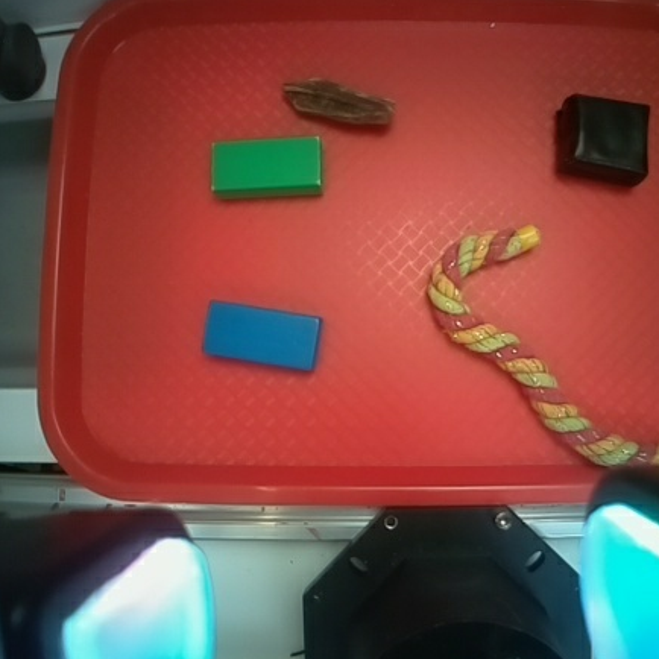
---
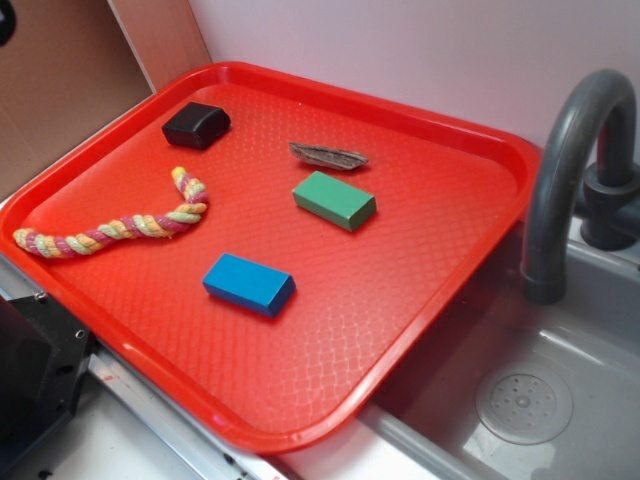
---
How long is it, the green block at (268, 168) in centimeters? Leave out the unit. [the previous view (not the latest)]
5.9
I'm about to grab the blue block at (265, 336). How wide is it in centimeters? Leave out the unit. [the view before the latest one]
2.8
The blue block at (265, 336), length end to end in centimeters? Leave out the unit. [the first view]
5.9
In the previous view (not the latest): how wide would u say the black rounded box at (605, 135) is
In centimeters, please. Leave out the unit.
4.7
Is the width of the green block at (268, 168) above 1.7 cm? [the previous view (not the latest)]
yes
